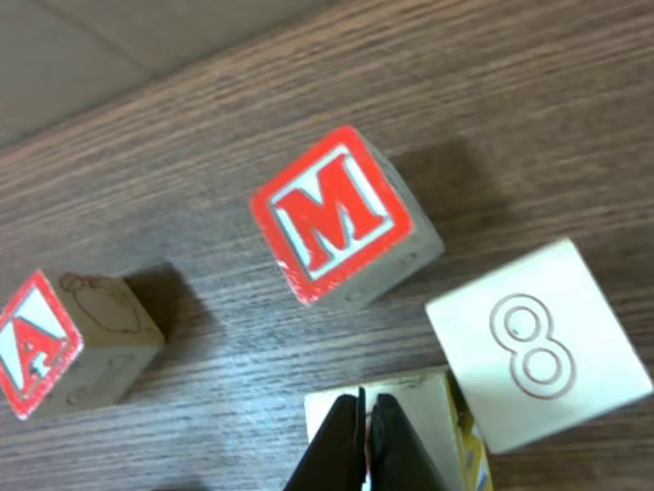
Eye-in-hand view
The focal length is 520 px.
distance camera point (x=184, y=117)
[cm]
17.4 centimetres

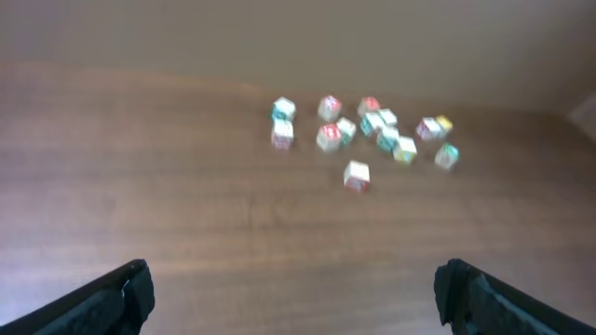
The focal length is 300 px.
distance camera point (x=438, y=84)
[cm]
70.5 centimetres

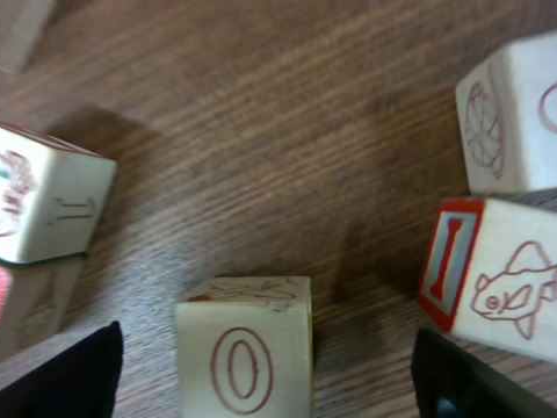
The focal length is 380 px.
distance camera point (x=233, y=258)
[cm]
11.6 centimetres

